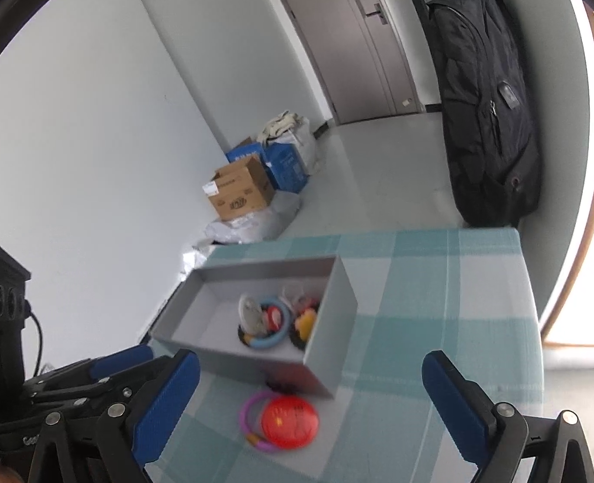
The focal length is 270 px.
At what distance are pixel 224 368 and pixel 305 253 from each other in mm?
179

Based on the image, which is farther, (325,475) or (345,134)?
(345,134)

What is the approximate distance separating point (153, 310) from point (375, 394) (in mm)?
1122

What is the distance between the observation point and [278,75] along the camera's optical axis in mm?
1818

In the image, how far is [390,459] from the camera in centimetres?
12.1

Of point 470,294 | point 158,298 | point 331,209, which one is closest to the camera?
point 470,294

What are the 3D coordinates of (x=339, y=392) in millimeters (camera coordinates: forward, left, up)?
(177, -32, -114)

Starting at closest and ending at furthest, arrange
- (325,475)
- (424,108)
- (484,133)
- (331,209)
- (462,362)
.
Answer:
(325,475) → (462,362) → (484,133) → (331,209) → (424,108)

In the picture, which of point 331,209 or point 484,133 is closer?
point 484,133

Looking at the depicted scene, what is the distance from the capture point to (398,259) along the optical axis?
26.3 centimetres

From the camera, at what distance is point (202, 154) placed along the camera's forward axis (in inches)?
49.57

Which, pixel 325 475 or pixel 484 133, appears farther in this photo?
pixel 484 133

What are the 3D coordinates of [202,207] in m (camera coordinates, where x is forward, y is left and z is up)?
(1.264, 0.470, 0.174)

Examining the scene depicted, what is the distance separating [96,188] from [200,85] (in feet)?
2.645

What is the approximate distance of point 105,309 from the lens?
842 millimetres

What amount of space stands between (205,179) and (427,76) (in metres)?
1.947

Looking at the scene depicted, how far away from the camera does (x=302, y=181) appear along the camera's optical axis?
152.5cm

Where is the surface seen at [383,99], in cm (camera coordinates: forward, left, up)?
(208.5, -74.7, 131.1)

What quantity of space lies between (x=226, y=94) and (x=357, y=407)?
1673 millimetres

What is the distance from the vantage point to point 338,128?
92.77 inches

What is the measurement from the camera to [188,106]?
116.4cm

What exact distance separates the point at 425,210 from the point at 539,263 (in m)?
0.681

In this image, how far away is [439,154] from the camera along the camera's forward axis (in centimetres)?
129.1
